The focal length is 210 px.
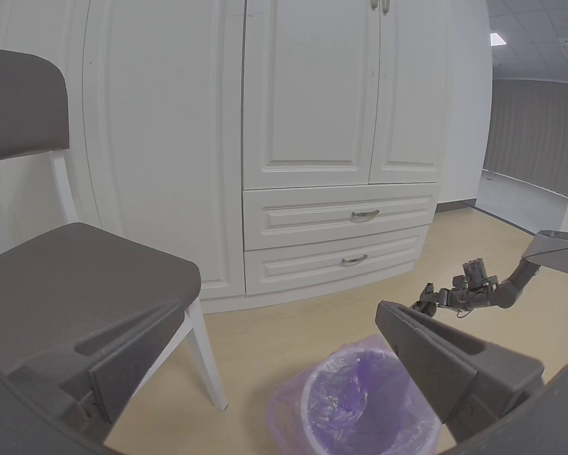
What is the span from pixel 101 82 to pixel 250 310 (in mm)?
814

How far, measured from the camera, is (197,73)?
0.385m

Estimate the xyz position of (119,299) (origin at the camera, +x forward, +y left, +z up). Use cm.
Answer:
(19.1, 17.7, -8.4)

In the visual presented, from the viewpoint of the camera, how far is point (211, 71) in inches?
15.42

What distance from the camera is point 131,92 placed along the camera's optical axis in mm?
358

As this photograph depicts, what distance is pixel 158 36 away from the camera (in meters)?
0.316

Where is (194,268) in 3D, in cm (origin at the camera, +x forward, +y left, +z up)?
(26.7, 11.7, -5.5)

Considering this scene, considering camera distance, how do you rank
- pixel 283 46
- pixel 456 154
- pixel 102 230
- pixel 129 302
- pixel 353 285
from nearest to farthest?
pixel 129 302 < pixel 102 230 < pixel 283 46 < pixel 353 285 < pixel 456 154

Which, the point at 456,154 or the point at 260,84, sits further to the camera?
the point at 456,154

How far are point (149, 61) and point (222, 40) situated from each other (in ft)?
0.579

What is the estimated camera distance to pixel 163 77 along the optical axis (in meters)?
0.366

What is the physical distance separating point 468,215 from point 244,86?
2272 millimetres

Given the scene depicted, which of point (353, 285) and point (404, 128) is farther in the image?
point (353, 285)

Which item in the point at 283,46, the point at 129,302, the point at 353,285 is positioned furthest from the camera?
the point at 353,285

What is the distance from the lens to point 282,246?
2.148 ft

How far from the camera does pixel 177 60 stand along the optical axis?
0.358 meters

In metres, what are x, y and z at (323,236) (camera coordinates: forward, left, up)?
(0.683, -0.128, -0.030)

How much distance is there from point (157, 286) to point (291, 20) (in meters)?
0.618

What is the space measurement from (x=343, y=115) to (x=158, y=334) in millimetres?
615

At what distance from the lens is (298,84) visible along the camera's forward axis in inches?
18.12

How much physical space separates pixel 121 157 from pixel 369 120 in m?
0.686

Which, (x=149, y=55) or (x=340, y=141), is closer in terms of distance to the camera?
(x=149, y=55)

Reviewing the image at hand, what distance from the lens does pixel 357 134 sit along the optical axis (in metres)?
0.566
